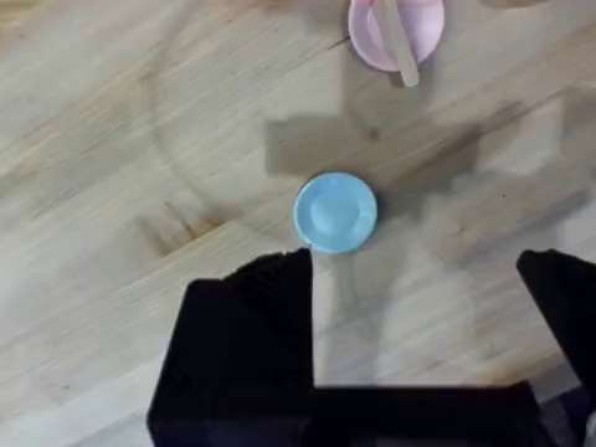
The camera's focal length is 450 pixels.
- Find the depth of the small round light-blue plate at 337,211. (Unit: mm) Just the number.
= 432
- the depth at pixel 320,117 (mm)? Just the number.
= 408
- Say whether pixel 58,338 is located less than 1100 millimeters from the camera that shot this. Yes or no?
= Yes
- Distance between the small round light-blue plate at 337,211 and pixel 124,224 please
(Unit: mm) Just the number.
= 204
